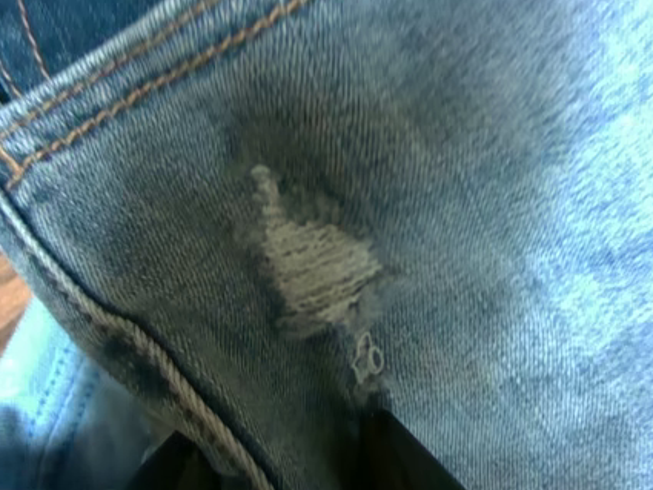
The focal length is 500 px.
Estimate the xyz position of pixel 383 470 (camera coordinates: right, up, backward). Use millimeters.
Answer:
(8, -34, -74)

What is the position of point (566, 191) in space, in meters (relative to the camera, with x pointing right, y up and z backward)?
(0.044, 0.010, -0.094)

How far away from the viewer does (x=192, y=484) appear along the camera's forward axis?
0.229 feet

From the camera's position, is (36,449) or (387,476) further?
(36,449)

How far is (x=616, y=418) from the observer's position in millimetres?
105

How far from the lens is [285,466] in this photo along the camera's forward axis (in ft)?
0.273

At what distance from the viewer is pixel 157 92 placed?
7.9 centimetres

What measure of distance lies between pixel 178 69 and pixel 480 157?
54mm

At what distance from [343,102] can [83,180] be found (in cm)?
4.5

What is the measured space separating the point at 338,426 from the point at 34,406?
62 millimetres

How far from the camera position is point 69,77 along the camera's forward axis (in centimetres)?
7.7

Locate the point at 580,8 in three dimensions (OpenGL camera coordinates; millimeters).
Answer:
(43, 40, -88)

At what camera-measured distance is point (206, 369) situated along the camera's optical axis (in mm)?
82

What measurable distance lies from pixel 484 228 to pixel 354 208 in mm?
25

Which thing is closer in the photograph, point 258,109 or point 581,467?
point 258,109

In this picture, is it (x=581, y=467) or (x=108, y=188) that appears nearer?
(x=108, y=188)

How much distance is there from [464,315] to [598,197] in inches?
1.30

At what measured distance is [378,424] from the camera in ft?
0.277

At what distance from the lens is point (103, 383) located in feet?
0.318

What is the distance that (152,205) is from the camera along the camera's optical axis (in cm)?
8.1

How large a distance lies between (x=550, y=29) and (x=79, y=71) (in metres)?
0.079
